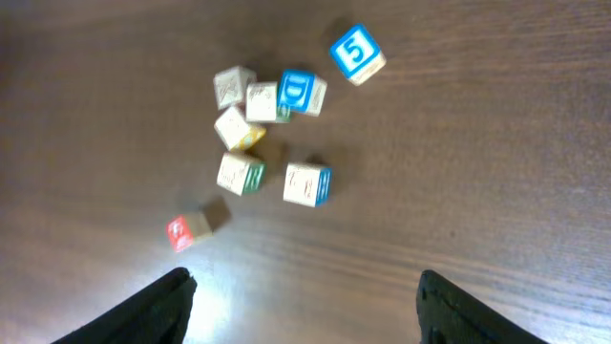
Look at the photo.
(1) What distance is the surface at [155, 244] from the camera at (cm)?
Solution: 38.2 centimetres
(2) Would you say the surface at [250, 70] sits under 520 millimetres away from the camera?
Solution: yes
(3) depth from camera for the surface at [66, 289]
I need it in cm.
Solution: 46.4 centimetres
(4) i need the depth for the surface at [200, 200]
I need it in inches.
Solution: 13.7 inches
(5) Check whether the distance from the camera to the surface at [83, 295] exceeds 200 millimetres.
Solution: yes
